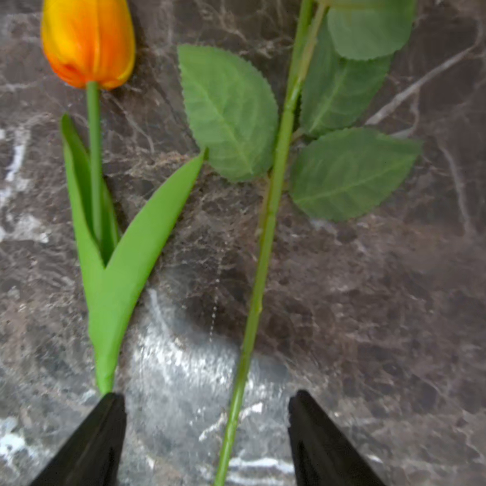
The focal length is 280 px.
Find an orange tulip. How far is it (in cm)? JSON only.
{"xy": [87, 28], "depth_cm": 10.2}
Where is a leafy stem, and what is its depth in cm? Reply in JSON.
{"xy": [306, 28], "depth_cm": 11.3}
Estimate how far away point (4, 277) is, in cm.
15.2
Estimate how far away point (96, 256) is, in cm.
12.1
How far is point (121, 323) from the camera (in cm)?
12.6
